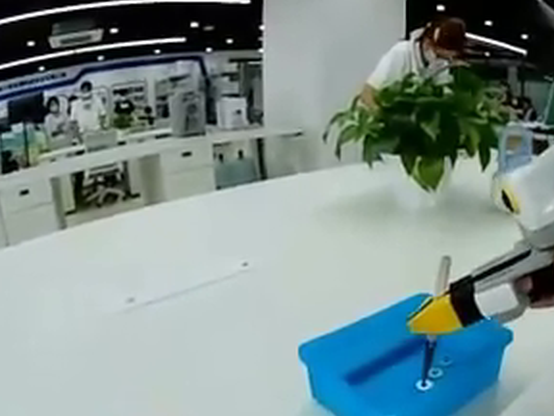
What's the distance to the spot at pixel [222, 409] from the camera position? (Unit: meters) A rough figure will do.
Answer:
0.35 m
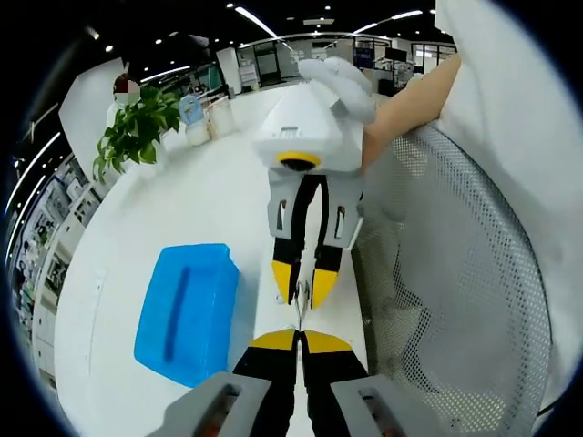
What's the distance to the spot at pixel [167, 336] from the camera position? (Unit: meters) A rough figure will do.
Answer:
0.19 m
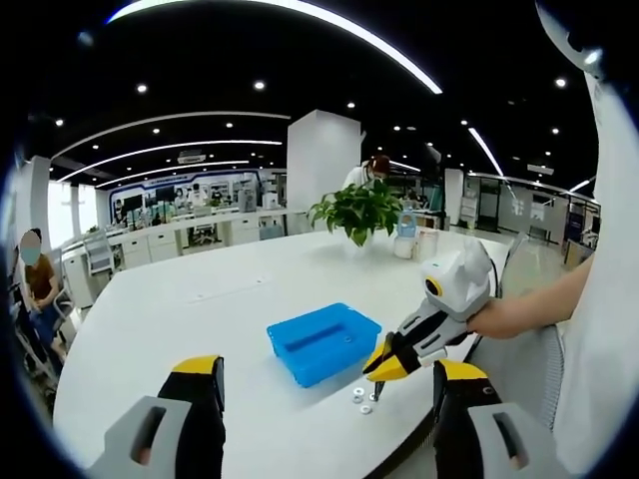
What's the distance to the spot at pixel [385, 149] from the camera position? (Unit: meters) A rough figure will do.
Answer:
4.88 m
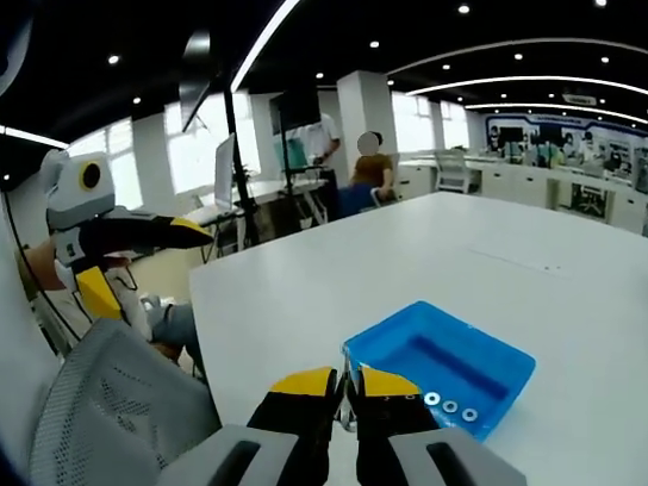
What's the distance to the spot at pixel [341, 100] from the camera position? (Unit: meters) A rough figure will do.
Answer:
4.26 m
